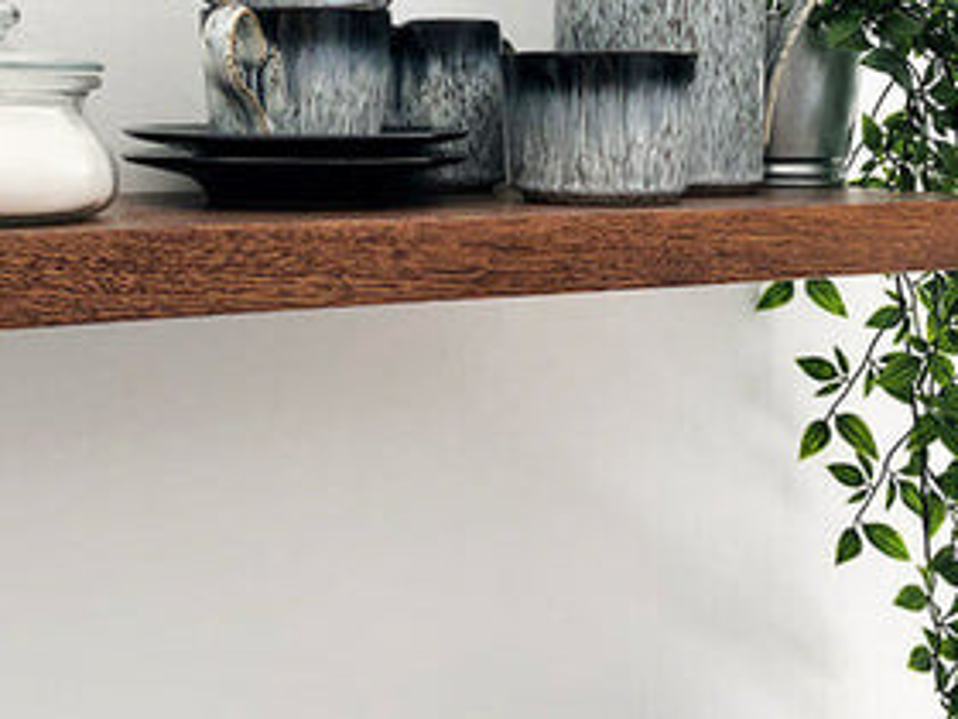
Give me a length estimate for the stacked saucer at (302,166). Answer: 17.3 centimetres end to end.
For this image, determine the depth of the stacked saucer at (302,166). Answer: About 82.7 centimetres.
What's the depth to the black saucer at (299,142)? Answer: The black saucer at (299,142) sits about 82.5 centimetres away.
